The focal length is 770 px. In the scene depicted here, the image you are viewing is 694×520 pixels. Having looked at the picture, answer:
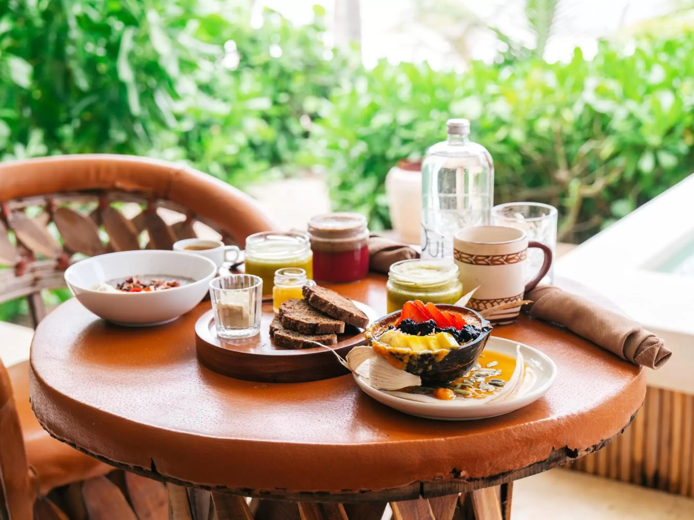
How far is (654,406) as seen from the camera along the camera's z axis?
6.54 ft

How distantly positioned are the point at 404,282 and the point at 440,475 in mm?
386

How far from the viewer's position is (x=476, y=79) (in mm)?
4464

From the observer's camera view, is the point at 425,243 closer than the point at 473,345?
No

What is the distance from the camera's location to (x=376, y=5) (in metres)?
8.76

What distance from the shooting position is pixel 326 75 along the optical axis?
6493 millimetres

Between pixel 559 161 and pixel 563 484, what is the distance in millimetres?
2312

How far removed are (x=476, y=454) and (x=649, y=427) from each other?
1257mm

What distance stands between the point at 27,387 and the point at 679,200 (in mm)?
2310

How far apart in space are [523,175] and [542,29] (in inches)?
59.9

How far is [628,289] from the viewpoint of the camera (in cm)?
210

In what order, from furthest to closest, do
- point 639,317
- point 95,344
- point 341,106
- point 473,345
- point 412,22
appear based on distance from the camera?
point 412,22 → point 341,106 → point 639,317 → point 95,344 → point 473,345

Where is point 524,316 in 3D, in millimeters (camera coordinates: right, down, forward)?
(316, 100, 1375)

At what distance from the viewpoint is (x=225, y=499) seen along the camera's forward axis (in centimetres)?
119

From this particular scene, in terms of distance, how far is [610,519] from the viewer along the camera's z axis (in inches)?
77.9

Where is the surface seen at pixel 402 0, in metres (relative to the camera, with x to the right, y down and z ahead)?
(0.62, -2.92, 8.68)

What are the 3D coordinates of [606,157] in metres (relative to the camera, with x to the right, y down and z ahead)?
(1.31, -0.52, 3.91)

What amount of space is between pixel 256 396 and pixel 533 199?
3527 mm

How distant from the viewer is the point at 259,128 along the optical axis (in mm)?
5555

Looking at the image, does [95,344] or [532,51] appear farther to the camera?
[532,51]

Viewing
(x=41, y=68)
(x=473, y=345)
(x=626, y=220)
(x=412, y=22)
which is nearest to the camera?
(x=473, y=345)

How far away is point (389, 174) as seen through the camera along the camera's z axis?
410 cm
